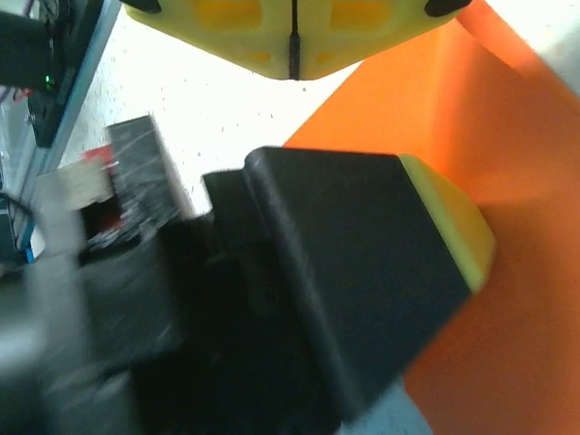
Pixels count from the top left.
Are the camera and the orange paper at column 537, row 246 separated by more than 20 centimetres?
Nope.
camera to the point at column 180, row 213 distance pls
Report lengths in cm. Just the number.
6.8
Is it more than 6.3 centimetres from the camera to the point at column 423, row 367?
Yep.
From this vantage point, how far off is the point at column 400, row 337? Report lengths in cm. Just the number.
7.6
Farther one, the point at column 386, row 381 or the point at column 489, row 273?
point at column 489, row 273
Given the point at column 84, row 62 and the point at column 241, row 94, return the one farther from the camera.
point at column 84, row 62
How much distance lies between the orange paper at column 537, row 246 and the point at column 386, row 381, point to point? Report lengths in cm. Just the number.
6.6
